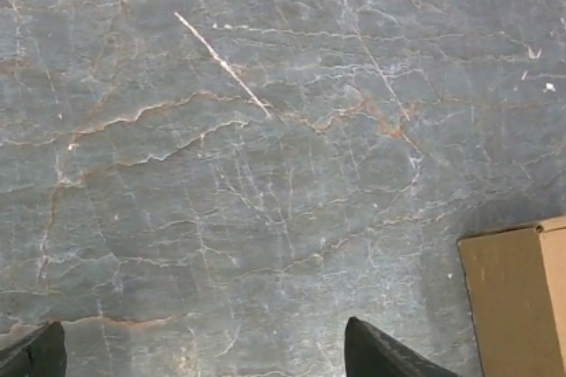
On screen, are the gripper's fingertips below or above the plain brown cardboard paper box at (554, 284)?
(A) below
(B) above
A
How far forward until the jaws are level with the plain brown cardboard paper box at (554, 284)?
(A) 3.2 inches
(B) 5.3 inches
A
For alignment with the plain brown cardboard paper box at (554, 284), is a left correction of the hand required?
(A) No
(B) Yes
A
